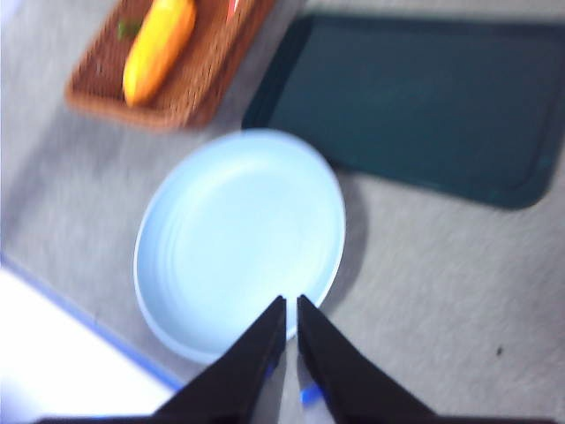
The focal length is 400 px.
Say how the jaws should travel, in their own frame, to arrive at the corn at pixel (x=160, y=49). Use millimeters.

143 to the left, 79 up, 374 forward

